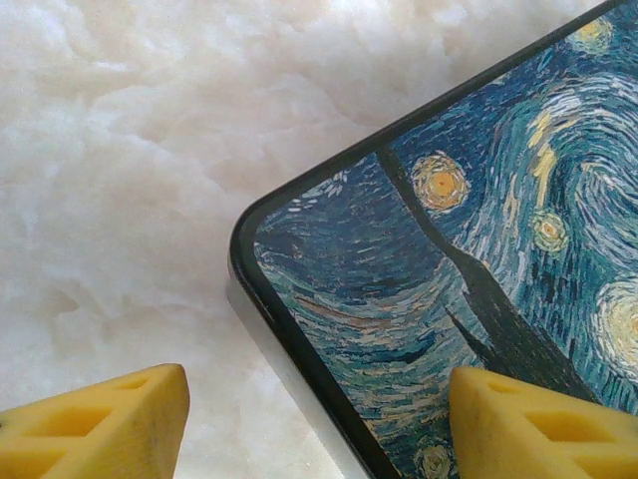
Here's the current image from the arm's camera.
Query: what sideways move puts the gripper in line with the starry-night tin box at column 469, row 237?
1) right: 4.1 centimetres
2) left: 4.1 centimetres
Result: 1
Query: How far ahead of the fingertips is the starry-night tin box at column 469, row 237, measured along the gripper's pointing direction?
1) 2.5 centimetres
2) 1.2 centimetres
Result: 1
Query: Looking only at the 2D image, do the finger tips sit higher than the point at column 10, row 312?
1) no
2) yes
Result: 1
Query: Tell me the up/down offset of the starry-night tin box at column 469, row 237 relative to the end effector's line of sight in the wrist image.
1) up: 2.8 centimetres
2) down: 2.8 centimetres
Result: 1
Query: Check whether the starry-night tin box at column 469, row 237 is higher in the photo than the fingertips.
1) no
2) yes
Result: 2
